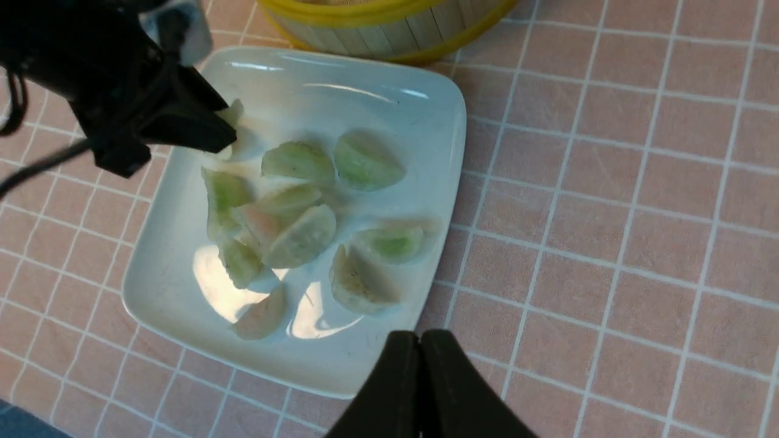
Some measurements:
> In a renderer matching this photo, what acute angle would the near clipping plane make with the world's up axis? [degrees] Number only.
68
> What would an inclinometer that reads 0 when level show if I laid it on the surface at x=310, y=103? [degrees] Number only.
4
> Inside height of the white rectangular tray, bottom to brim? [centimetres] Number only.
1.9
